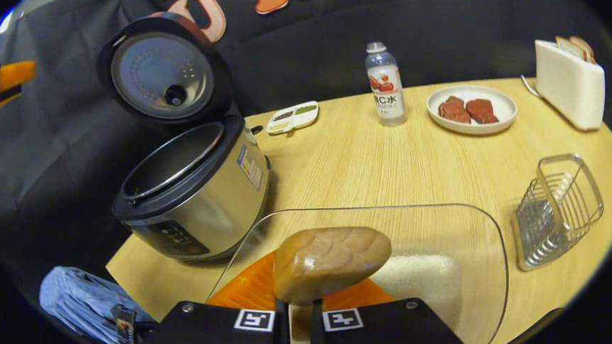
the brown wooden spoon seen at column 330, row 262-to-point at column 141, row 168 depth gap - 25.3 cm
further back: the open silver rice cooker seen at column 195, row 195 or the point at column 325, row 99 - The point at column 325, row 99
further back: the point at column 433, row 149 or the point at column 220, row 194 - The point at column 433, row 149
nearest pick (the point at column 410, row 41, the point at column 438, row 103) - The point at column 438, row 103
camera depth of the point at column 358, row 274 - 7.5 cm
